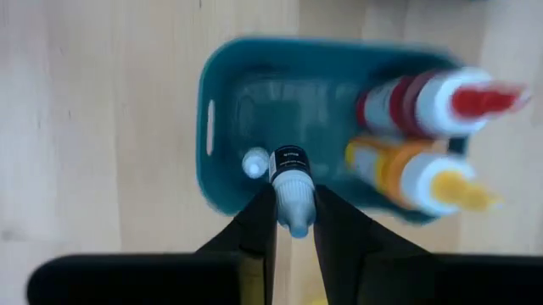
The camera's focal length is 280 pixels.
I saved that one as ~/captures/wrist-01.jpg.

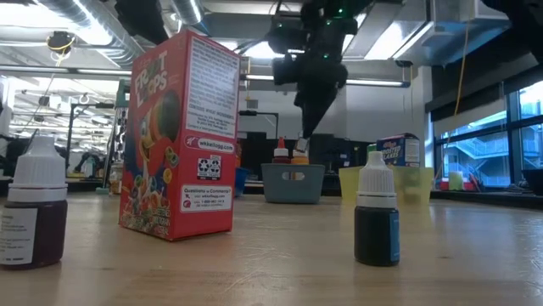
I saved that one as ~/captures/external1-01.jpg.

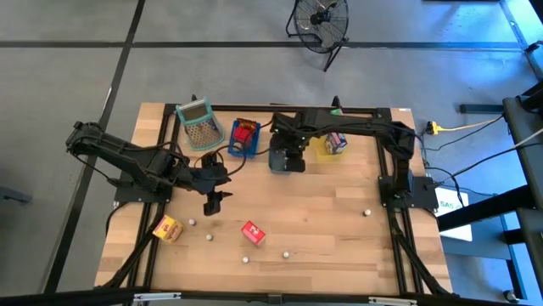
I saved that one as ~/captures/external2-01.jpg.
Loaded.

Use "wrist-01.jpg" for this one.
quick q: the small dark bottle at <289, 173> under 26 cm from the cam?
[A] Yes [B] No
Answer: A
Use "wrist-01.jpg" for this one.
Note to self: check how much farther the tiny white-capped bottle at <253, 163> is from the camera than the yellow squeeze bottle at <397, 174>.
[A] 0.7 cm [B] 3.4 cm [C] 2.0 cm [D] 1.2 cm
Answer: B
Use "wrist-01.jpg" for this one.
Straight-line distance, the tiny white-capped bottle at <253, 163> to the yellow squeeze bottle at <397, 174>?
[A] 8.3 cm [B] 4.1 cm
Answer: A
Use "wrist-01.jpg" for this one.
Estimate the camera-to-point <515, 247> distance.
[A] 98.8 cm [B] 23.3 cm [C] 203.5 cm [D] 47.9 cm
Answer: B
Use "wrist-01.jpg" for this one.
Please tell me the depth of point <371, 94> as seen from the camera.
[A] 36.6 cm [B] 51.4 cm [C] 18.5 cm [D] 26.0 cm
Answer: C
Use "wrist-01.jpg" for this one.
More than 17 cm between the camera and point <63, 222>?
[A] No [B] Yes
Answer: B
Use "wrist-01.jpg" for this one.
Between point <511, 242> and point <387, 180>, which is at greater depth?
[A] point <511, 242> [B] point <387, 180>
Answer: A
